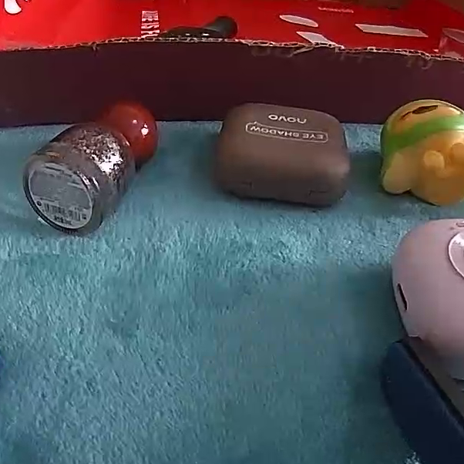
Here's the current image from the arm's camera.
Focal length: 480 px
[request] Reading the picture like a line of English text, which of the yellow-green toy at x=430, y=158 or the glitter jar at x=79, y=181 would you reach last?
A: the yellow-green toy
B: the glitter jar
[reply] A
[request] If a wiper moved leftward across the whole photo, which would it pass later, the yellow-green toy at x=430, y=158 or the glitter jar at x=79, y=181?
A: the yellow-green toy
B: the glitter jar
[reply] B
